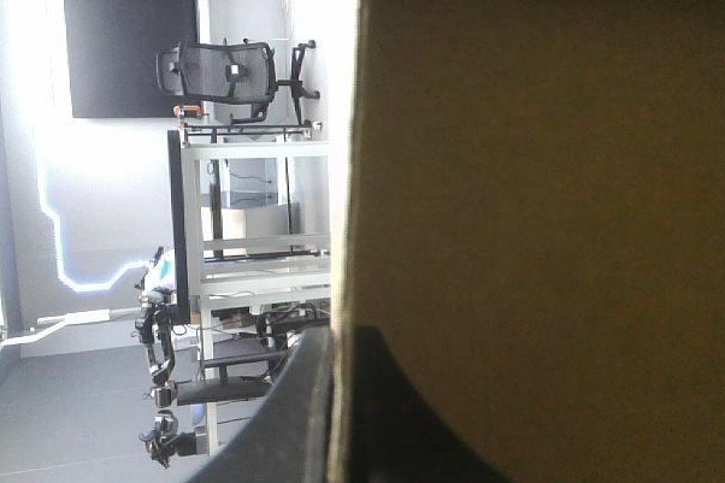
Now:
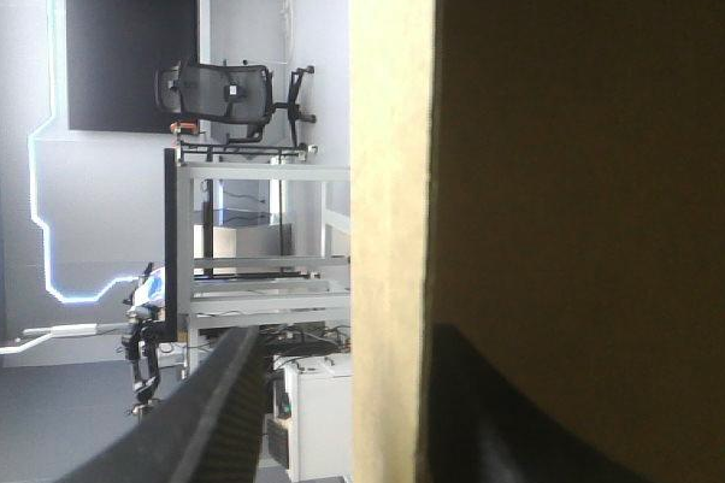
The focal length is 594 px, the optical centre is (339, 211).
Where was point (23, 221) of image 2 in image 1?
[33, 211]
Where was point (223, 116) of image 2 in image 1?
[226, 96]
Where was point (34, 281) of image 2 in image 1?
[46, 271]
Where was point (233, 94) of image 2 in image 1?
[234, 74]
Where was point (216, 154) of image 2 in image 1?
[220, 136]
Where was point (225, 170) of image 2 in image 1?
[229, 150]
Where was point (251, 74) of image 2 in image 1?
[252, 52]
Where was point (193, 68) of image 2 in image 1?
[193, 48]
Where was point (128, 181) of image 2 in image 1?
[134, 167]
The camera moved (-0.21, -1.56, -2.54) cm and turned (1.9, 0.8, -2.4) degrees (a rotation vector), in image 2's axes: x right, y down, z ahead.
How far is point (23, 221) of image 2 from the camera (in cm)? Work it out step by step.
In image 1: (33, 211)
Lens distortion: small
Corrected for the turn = (33, 211) rotated by (-1.9, -0.8, 2.4) degrees = (22, 218)
Parallax in y = 218 − 221 = -3 px, too small to triangulate
Estimated depth ≈ 363.5 cm
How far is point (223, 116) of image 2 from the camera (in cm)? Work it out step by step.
In image 1: (226, 96)
Lens distortion: small
Corrected for the turn = (226, 96) rotated by (-1.9, -0.8, 2.4) degrees = (223, 111)
Parallax in y = 111 − 116 = -5 px, too small to triangulate
Estimated depth ≈ 349.7 cm
